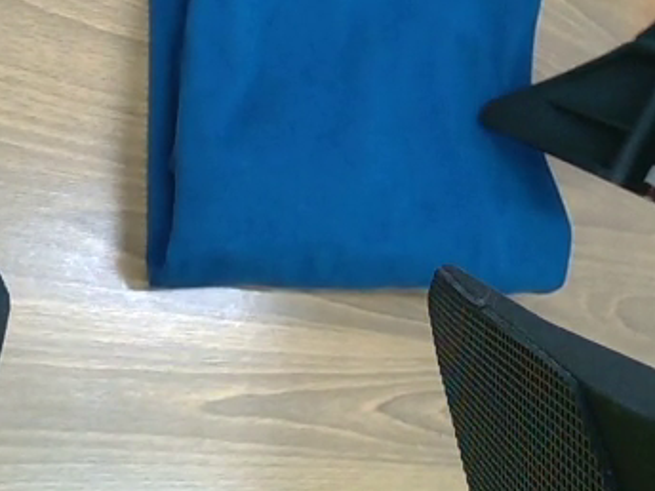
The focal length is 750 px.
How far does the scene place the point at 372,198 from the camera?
1.143 ft

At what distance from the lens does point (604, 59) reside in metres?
0.359

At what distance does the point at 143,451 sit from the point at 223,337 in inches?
2.23

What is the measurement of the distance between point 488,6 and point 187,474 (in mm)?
290

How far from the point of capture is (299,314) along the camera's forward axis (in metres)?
0.345

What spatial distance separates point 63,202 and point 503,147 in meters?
0.233

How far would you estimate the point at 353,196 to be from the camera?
342 millimetres

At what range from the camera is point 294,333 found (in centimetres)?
34.2

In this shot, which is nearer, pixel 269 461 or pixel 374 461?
pixel 269 461

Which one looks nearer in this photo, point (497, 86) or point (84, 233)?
point (84, 233)

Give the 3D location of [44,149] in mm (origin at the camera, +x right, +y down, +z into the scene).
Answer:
(-107, -36, 272)

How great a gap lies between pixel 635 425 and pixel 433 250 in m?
0.284

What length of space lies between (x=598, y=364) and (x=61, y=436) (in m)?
0.222

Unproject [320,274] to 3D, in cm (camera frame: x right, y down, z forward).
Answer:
(-0.3, 1.2, 32.8)

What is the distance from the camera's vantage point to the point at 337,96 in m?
0.348

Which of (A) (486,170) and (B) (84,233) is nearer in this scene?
(B) (84,233)

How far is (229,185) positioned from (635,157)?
18.6 cm

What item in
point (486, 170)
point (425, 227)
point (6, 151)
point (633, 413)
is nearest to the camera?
point (633, 413)

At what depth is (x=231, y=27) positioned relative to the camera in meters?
0.299

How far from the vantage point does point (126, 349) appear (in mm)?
288

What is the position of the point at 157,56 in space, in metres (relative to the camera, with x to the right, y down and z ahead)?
(-0.071, -0.079, 0.302)

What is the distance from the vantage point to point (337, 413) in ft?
1.164

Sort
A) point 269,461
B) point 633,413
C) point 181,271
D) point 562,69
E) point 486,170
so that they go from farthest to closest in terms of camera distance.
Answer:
point 562,69, point 486,170, point 269,461, point 181,271, point 633,413
